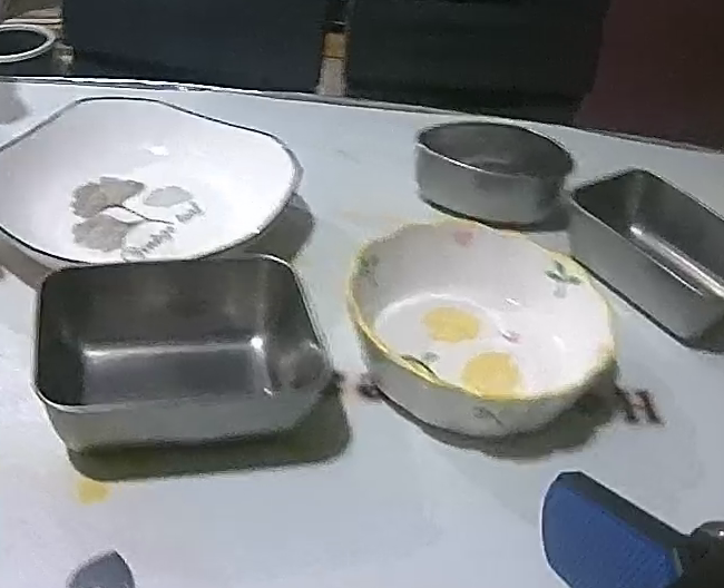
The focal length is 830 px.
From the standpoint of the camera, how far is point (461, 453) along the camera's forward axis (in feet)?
1.253

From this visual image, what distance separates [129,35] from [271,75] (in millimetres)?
198

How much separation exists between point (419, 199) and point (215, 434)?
26.6cm

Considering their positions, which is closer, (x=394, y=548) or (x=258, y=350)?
(x=394, y=548)

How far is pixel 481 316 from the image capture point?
0.453m

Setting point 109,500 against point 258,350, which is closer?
point 109,500

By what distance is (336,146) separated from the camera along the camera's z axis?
1.995ft

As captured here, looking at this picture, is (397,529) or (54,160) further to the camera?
(54,160)

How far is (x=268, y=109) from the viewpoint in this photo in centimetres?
64.4

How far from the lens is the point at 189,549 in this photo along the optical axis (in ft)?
1.050

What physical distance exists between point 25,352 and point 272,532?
6.34 inches

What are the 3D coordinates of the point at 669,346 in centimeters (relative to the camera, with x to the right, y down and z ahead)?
(18.3, 3.1, 47.1)

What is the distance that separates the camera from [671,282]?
45.7 cm

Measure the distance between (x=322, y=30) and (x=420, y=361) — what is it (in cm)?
68.1

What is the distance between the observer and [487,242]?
46.6 centimetres

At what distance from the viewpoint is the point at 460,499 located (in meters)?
0.359

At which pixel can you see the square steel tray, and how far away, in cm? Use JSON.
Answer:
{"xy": [175, 348], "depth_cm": 40.9}

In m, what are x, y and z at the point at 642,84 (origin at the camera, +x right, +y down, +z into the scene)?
(0.669, -0.489, 1.854)
